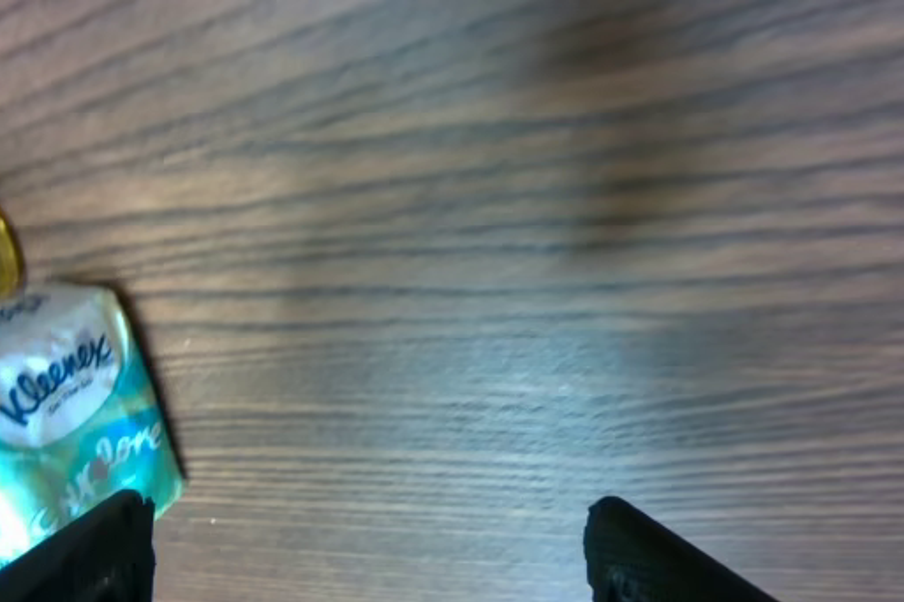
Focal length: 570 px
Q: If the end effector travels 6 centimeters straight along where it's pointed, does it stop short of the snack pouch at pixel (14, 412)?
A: no
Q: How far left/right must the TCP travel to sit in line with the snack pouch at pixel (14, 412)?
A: About 7.9 centimeters to the left, I think.
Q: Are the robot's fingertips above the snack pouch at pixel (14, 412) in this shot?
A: No.
